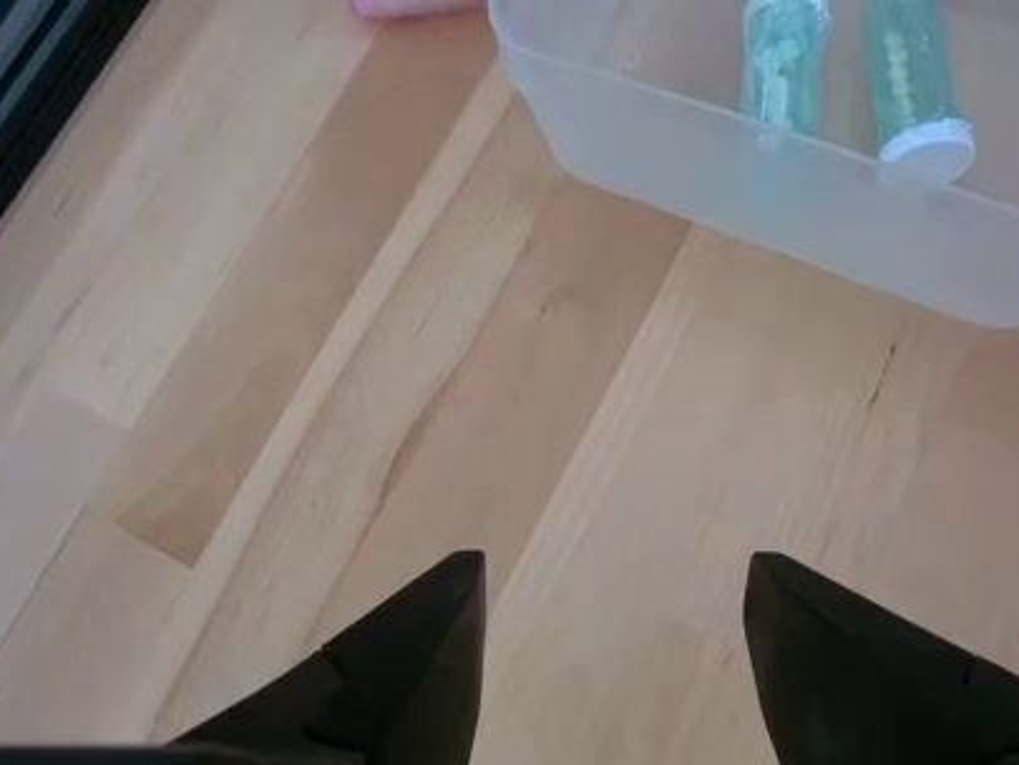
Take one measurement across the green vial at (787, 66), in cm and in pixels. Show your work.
Real size ≈ 2.4 cm
Opposite edges: (746, 65), (822, 68)
Apparent size = sqrt((822 - 746)^2 + (68 - 65)^2) = 76 px
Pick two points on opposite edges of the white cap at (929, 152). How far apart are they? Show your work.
Real size ≈ 2.7 cm
Opposite edges: (881, 152), (974, 152)
Apparent size = 974 - 881 = 93 px
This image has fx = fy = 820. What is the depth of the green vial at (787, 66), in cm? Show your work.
Depth = focal length * real size / apparent size = 820 * 2.4 / 76 = 25.9 cm
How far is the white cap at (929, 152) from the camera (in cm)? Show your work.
Depth = focal length * real size / apparent size = 820 * 2.7 / 93 = 23.8 cm
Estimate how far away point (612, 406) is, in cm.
25.6
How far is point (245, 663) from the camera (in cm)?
24.8
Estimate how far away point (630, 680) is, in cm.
23.4
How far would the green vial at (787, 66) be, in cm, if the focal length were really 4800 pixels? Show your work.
Depth = focal length * real size / apparent size = 4800 * 2.4 / 76 = 151.6 cm
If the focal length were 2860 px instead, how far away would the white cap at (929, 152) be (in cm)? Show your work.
Depth = focal length * real size / apparent size = 2860 * 2.7 / 93 = 83.0 cm
